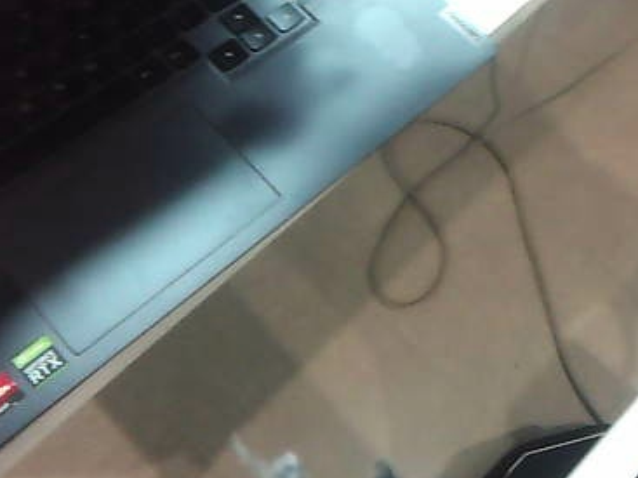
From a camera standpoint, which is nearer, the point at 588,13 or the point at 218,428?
the point at 218,428

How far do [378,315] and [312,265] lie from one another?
127mm

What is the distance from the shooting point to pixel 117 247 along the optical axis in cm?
39.8

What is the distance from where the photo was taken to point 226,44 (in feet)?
1.453

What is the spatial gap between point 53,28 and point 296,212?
17.1 centimetres

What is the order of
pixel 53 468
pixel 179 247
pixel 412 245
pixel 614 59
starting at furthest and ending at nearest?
pixel 614 59
pixel 412 245
pixel 53 468
pixel 179 247

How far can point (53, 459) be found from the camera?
110.7 cm

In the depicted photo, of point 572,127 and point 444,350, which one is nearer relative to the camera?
point 444,350

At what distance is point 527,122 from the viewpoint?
4.319ft

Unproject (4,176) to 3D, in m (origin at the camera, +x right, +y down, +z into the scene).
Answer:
(-0.153, -0.032, 0.410)

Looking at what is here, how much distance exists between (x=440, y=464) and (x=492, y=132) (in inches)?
21.50

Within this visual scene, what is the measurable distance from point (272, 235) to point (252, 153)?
0.153ft

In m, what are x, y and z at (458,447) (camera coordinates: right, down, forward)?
(0.194, 0.290, 1.110)

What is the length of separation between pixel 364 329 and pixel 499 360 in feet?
0.674

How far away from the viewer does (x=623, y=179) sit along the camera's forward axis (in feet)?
4.184

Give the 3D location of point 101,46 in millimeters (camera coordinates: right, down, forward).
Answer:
(-117, -105, 441)

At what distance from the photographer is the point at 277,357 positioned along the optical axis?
1156mm

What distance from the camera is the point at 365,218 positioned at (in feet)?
4.072

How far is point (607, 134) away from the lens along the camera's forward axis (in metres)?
1.310

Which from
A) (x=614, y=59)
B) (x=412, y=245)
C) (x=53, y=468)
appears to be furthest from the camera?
(x=614, y=59)

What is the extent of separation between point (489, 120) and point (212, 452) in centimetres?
68.0

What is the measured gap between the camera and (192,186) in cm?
41.1

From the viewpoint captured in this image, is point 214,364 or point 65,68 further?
point 214,364
